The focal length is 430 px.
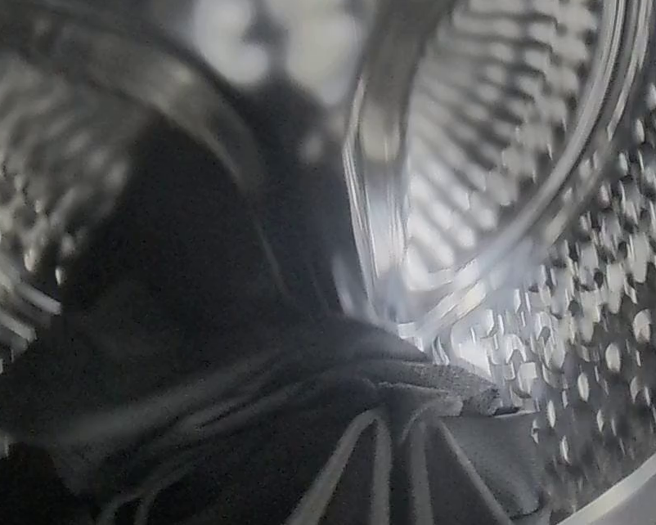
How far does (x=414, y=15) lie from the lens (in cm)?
19.1

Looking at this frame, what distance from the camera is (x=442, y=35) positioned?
0.670 feet

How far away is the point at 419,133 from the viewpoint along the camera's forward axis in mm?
231

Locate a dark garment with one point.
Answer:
(223, 483)

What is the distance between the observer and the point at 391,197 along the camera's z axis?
0.798 ft

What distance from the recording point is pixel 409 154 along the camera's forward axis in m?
0.237
